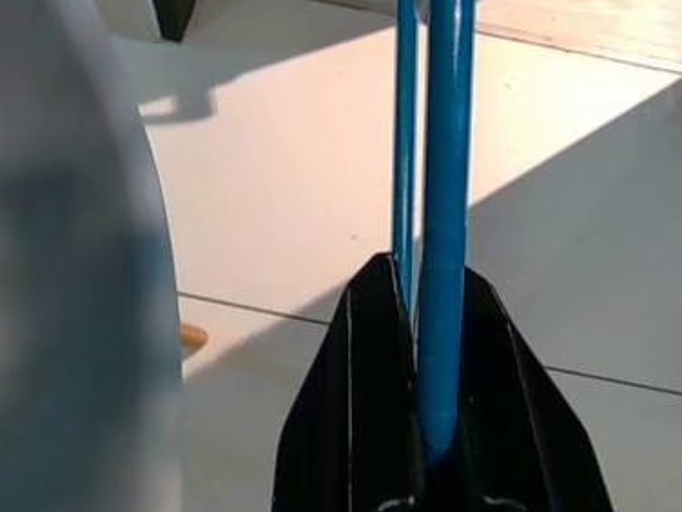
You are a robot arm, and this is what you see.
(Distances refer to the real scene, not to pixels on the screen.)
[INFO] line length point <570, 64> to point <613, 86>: 2.5 in
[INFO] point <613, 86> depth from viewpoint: 37.6 in
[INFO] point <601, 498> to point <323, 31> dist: 36.2 in
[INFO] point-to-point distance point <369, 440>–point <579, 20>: 41.1 in
